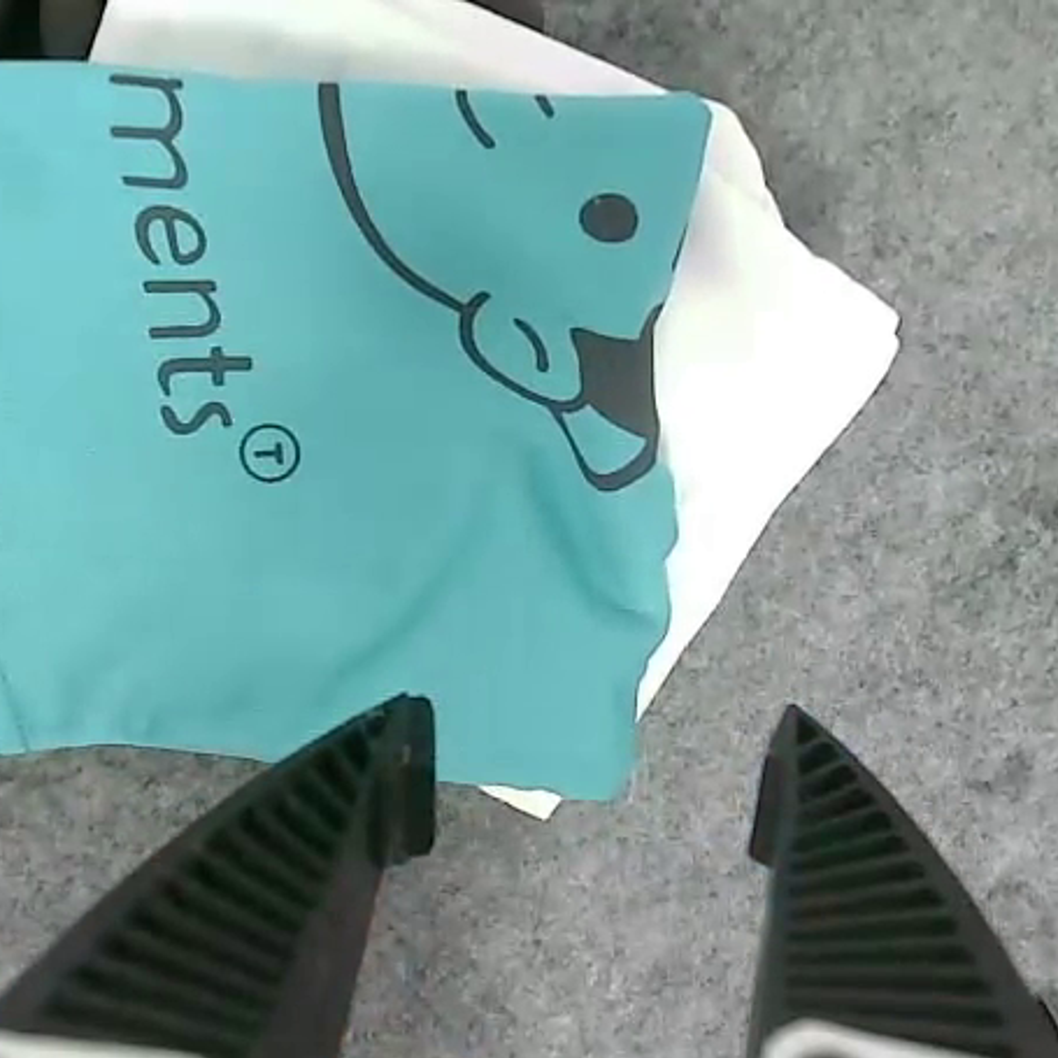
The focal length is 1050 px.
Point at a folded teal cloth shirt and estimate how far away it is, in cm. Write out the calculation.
Location: (256, 396)
Edge pixels: (191, 749), (225, 82)
Apparent size = √((225 - 191)² + (749 - 82)²) = 668 px
Real size ≈ 13.2 cm
Depth = focal length × real size / apparent size = 1050 × 13.2 / 668 = 20.7 cm
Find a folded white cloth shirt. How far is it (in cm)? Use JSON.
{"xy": [766, 349], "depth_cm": 20.5}
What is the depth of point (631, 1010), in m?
0.275
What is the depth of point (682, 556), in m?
0.215
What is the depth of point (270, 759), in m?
0.228
